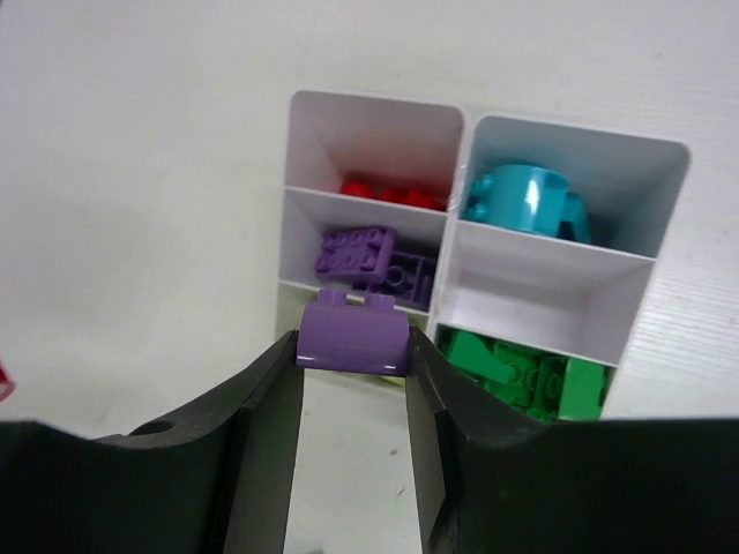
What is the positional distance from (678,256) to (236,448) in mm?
330

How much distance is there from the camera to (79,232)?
419mm

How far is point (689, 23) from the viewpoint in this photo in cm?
32.9

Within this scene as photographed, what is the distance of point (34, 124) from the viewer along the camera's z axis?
453mm

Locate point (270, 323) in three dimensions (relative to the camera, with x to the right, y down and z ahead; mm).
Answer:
(-80, 35, 363)

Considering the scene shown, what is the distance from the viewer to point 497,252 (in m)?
0.265

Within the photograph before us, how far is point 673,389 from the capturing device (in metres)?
0.293

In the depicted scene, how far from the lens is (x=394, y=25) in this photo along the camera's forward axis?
0.382m

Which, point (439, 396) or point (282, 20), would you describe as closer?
point (439, 396)

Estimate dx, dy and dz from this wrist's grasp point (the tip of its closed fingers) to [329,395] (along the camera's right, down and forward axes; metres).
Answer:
(-0.026, 0.067, 0.194)

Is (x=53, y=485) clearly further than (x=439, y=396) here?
No

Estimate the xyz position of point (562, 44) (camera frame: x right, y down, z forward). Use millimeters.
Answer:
(147, -181, 347)

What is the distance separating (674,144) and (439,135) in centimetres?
10.8

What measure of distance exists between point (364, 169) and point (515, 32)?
17.4cm

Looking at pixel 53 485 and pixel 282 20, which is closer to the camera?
pixel 53 485

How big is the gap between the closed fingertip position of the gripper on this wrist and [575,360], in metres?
0.135

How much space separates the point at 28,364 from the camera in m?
0.406

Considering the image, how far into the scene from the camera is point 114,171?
0.422 m

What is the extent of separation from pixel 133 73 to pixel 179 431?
0.475m

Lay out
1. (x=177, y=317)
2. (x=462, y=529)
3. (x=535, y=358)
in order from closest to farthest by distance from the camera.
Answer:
(x=462, y=529), (x=535, y=358), (x=177, y=317)

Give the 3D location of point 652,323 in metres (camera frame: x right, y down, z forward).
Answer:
(0.188, 0.029, 0.302)

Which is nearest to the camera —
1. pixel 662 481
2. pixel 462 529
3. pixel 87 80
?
pixel 662 481

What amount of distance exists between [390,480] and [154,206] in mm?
306

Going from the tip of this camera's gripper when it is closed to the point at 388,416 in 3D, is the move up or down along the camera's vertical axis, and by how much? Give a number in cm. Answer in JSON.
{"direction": "down", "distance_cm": 7.9}

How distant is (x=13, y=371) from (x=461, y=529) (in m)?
0.483

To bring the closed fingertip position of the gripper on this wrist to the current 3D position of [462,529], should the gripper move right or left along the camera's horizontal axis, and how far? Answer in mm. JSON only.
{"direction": "right", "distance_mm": 18}

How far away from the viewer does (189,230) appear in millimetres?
393
